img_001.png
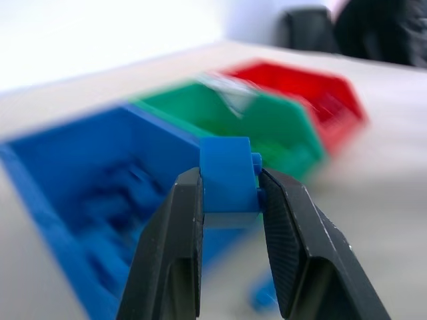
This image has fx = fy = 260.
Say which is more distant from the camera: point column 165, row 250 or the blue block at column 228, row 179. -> The blue block at column 228, row 179 sits farther back.
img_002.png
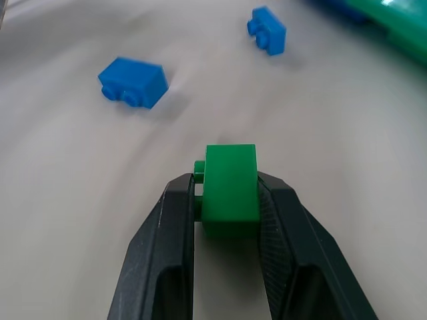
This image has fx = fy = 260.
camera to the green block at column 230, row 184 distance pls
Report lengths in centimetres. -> Maybe 8.7 cm.
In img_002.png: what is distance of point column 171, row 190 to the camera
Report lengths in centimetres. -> The camera is 7.9 cm from point column 171, row 190.
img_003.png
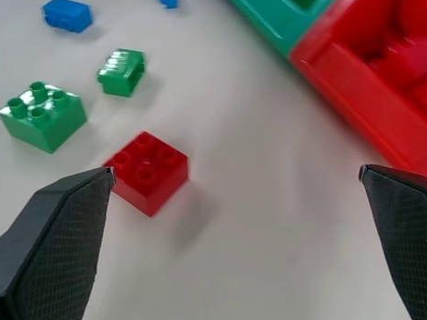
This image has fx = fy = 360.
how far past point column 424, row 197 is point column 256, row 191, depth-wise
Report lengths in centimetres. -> 11.8 cm more distance.
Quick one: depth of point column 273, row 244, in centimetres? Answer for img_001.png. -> I'd say 7.6 cm.
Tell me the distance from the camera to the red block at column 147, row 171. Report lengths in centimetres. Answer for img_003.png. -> The depth is 17.5 cm.
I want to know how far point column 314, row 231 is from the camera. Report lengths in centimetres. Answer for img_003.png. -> I'd estimate 17.5 cm.
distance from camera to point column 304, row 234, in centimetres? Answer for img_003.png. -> Maybe 17.4 cm.
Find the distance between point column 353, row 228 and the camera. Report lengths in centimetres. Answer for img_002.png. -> 9.0 cm, roughly.
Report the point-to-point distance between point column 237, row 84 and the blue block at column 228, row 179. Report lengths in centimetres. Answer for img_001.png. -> They're about 24.0 cm apart.
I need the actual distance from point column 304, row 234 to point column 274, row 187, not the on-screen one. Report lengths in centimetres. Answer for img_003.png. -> Around 3.0 cm.
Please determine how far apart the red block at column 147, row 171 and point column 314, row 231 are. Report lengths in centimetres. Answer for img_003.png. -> About 8.6 cm.
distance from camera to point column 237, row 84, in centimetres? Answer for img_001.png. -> Looks like 31.1 cm.
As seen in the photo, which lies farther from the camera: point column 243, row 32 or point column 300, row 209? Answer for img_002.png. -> My answer is point column 243, row 32.
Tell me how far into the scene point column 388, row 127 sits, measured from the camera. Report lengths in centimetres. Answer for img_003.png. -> It's about 18.9 cm away.
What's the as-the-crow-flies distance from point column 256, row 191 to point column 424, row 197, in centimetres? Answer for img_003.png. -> Looks like 12.0 cm.
